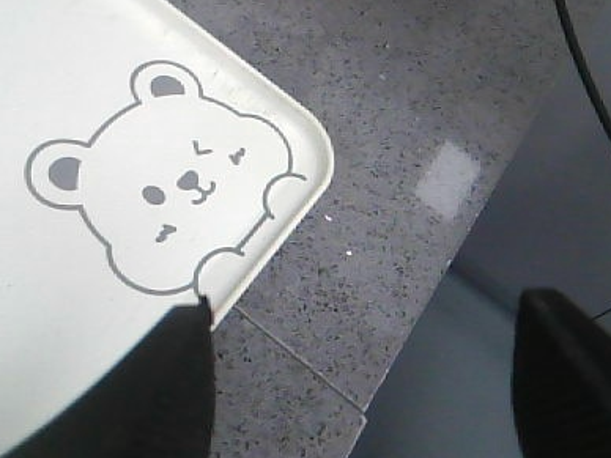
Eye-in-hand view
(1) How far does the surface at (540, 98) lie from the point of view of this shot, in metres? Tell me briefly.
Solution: The depth of the surface at (540, 98) is 0.489 m.
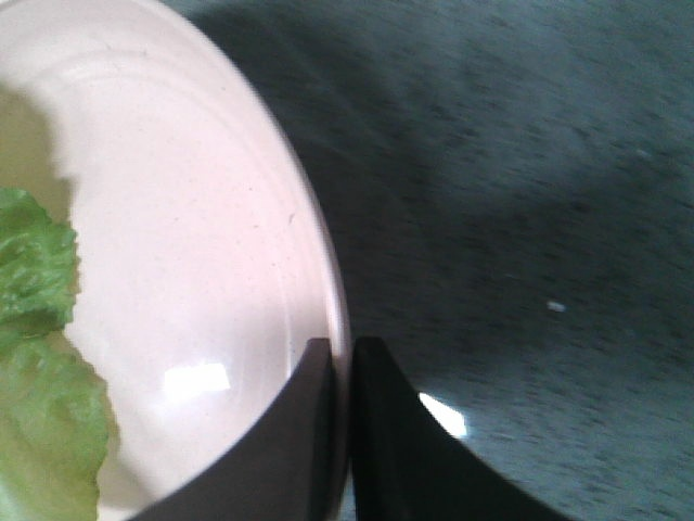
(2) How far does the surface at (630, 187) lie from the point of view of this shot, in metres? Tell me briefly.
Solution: The depth of the surface at (630, 187) is 0.182 m.
